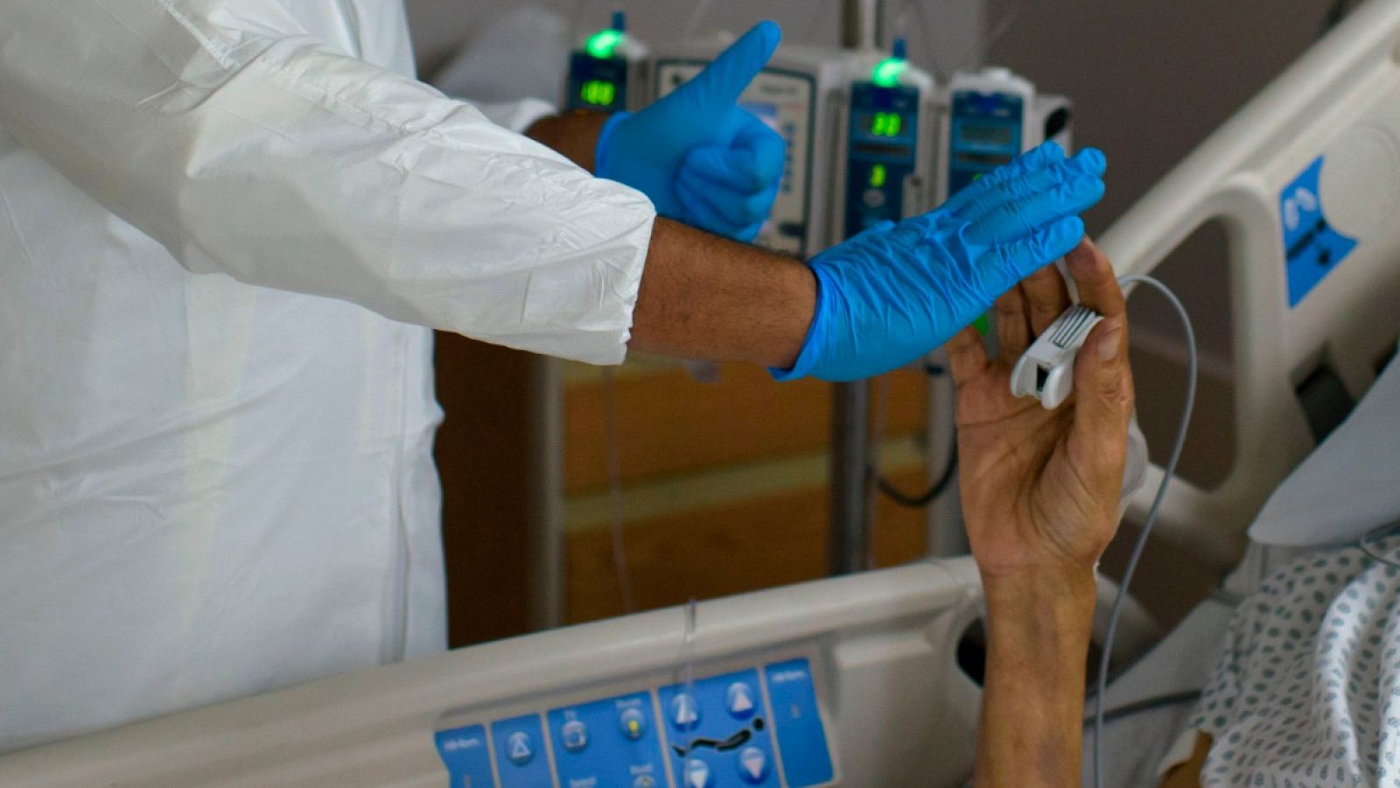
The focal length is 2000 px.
**What distance separates the blue nitrile glove located at (944, 263) from the camera?**
From the lens, the blue nitrile glove located at (944, 263) is about 106.6 centimeters away.

**What distance separates the bed control panel located at (658, 736) from the camera?**
The bed control panel located at (658, 736) appears at a camera distance of 110.1 centimeters.

